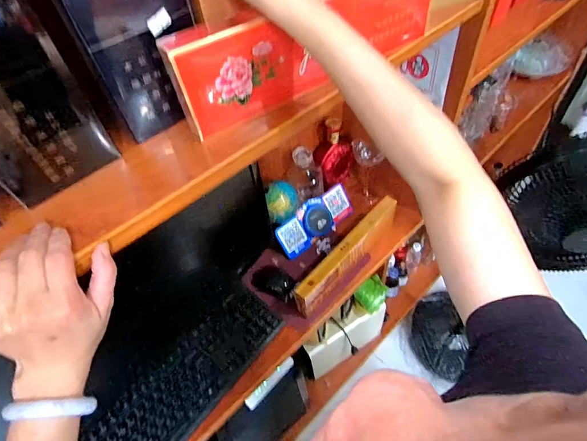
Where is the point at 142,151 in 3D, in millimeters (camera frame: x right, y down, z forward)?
(-156, -72, 383)

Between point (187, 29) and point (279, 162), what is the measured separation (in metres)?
0.519

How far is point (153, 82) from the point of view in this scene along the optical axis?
1.193 feet

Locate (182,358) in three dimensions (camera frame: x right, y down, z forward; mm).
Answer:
(-210, 262, 701)

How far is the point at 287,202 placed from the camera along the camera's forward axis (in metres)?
0.814

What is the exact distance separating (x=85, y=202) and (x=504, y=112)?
1.089 m

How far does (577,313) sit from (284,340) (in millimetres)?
1485

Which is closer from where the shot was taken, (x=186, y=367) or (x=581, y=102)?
(x=186, y=367)

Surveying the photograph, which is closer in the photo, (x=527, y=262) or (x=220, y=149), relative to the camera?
(x=527, y=262)

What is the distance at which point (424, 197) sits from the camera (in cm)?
34.3

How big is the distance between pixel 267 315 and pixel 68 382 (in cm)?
47.9

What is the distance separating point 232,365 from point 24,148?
1.759 ft

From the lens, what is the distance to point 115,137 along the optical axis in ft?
1.197

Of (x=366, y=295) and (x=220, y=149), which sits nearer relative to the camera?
(x=220, y=149)

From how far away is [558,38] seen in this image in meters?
1.055

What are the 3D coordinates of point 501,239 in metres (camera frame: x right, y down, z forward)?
(0.180, 0.016, 0.303)

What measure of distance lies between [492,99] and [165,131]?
3.321 ft

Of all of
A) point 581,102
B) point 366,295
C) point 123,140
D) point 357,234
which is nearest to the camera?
point 123,140

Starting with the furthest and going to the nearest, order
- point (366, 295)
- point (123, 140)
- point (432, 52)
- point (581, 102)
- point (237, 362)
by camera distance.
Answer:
point (581, 102) → point (366, 295) → point (237, 362) → point (432, 52) → point (123, 140)

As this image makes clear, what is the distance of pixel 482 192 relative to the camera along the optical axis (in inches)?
12.45

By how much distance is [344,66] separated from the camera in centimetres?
31.0

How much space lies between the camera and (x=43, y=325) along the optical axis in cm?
27.3

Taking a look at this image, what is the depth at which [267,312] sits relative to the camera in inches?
29.91
